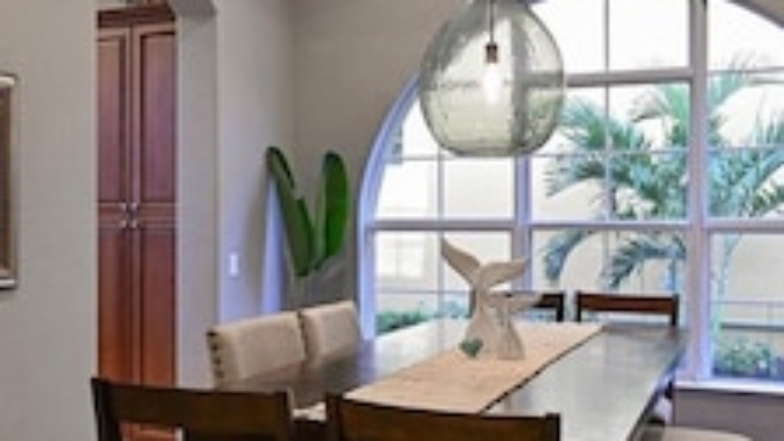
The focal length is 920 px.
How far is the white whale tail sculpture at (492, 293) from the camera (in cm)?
289.3
